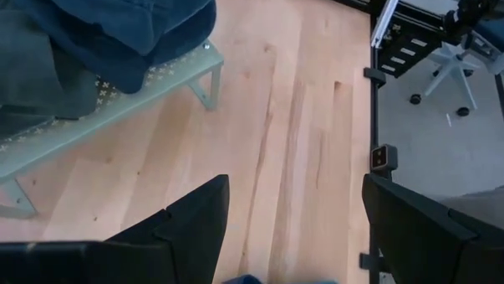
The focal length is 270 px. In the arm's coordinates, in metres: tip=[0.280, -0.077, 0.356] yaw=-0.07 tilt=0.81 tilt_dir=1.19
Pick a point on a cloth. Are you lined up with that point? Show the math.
Cloth: at (109, 58)
Going straight down, the gripper lands at: (206, 237)
Error right in the image ≈ -0.128 m
Error up in the image ≈ 0.149 m
Image right, in the arm's axes = (cos(yaw), sin(yaw)) = (cos(-0.07), sin(-0.07)) = (0.998, -0.070)
Image up, in the arm's axes = (-sin(yaw), cos(yaw)) = (0.070, 0.998)
Move = error right × image right + error up × image up = -0.128 × (0.998, -0.070) + 0.149 × (0.070, 0.998) = (-0.117, 0.158) m
Goal = tip + move = (0.280, -0.077) + (-0.117, 0.158) = (0.163, 0.081) m
Distance to move = √((-0.117)² + 0.158²) = 0.197 m
Lined up (within 0.02 m)? 0.197 ≥ 0.02, so no
